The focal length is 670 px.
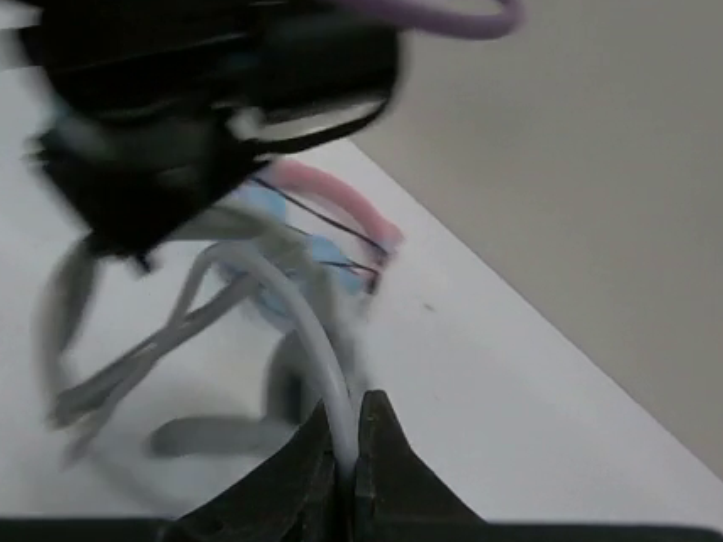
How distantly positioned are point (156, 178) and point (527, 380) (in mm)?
590

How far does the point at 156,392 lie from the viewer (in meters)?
0.534

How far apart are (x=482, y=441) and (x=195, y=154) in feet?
1.671

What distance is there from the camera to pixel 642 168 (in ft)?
2.295

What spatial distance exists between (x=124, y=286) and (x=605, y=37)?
20.28 inches

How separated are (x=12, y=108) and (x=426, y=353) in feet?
1.552

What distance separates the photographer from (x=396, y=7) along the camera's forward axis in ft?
0.659

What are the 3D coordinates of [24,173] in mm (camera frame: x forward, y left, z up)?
(607, 302, 87)

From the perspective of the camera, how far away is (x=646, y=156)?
69.2 cm

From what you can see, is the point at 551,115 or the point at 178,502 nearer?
the point at 178,502

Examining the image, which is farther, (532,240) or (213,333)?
(532,240)

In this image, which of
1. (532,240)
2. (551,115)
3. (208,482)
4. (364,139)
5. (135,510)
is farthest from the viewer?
(364,139)

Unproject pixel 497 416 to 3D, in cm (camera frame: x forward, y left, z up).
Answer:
(69.9, -14.6, -15.6)

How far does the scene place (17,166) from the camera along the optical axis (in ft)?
1.998

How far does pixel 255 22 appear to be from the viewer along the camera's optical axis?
0.209 m

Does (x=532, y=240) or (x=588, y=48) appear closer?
(x=588, y=48)

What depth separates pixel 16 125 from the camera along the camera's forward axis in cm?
63.6

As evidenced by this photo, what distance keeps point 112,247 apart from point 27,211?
33.0cm

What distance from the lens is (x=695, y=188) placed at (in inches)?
26.74

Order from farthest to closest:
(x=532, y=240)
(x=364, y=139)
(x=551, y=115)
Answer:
(x=364, y=139) > (x=532, y=240) > (x=551, y=115)

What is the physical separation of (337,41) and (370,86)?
0.021 metres

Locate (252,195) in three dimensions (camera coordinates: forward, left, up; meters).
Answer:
(0.625, 0.101, 0.070)

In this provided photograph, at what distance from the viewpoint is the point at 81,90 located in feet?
0.649
